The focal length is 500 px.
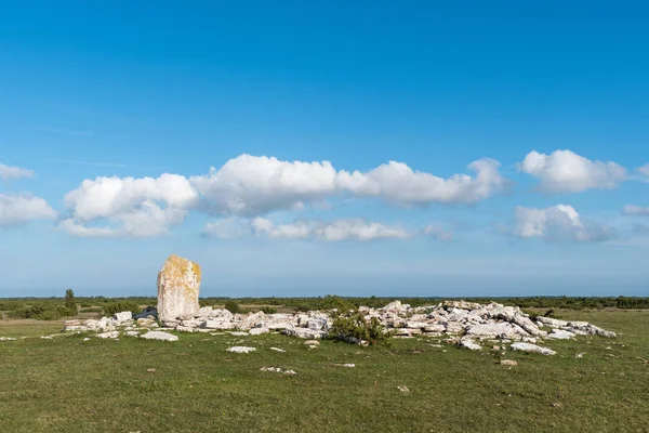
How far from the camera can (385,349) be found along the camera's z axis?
939 inches

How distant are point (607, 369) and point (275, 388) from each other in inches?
510

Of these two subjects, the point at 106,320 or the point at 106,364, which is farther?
the point at 106,320

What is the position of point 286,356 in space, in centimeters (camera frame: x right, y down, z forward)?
(-167, 610, 2166)

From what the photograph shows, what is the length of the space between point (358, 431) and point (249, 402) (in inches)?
144

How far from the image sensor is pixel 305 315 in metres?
37.4

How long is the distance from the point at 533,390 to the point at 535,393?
0.29m

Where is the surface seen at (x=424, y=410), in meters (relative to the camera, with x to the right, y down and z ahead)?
(2.74, 5.32, 13.63)

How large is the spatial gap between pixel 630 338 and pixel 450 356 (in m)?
13.5

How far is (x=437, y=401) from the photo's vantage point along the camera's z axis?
14688 millimetres

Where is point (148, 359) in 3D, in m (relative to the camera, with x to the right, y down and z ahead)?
(-7.26, 5.92, 20.56)

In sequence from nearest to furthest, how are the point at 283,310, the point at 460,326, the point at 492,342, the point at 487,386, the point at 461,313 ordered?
1. the point at 487,386
2. the point at 492,342
3. the point at 460,326
4. the point at 461,313
5. the point at 283,310

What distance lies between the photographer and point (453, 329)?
29000 millimetres

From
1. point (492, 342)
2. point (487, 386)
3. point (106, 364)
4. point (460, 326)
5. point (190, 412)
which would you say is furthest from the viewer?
point (460, 326)

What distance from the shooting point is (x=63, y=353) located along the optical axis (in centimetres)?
2223

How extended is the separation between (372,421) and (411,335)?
1631 cm

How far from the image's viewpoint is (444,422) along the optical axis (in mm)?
12711

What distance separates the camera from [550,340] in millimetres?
26500

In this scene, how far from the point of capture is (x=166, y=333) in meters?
26.6

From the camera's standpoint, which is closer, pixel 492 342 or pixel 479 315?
pixel 492 342

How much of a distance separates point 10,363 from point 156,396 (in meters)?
9.22

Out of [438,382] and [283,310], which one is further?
[283,310]

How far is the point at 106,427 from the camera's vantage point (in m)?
12.0
